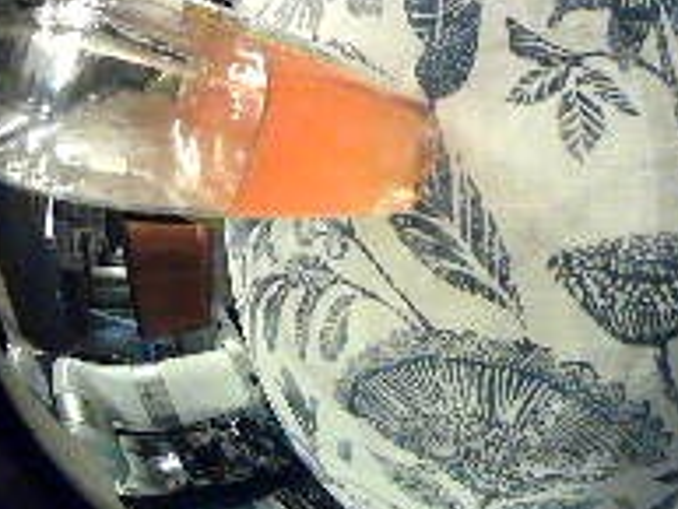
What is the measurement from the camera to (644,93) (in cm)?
2.6

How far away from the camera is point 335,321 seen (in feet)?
0.40

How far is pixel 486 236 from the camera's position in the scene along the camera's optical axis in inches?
2.63

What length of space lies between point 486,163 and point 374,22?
8.1cm

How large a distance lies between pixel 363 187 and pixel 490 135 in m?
0.04

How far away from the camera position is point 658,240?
0.109 ft

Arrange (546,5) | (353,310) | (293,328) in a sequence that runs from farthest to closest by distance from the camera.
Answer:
(293,328) → (353,310) → (546,5)

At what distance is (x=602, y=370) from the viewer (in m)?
0.05

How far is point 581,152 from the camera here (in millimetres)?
43

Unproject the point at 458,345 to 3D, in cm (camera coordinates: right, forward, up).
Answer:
(3.5, 8.0, -3.1)

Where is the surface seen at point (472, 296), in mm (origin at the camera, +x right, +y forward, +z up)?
(38, 74, -14)

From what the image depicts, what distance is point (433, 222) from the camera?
0.08 m

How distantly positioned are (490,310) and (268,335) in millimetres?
141

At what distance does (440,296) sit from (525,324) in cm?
2.7

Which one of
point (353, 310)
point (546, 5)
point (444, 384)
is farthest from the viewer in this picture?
point (353, 310)

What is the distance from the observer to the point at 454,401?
8.6 centimetres

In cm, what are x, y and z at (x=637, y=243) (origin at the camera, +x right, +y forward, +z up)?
(6.7, 3.7, -0.5)

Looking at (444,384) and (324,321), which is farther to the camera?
(324,321)

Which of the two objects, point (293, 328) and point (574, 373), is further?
point (293, 328)

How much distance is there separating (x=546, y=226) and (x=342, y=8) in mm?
135

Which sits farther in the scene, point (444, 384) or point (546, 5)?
point (444, 384)

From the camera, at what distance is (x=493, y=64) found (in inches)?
2.10

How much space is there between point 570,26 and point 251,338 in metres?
0.24
